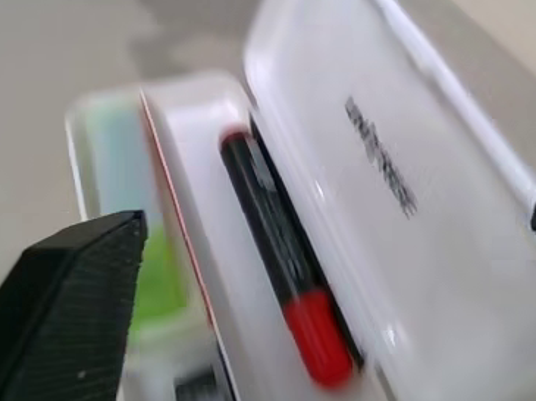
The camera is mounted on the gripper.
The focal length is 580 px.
Query: I'd like to know the width of the red marker seen at 306,298.
Result: 1.6cm
